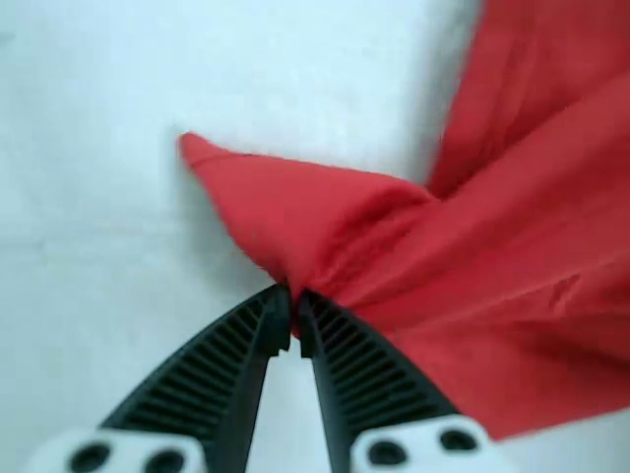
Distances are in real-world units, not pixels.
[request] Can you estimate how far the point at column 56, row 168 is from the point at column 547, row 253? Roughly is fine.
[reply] 16 cm
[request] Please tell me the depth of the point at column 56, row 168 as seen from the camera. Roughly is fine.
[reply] 15 cm
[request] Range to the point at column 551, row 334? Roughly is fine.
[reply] 14 cm
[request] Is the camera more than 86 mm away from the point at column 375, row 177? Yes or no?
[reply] Yes
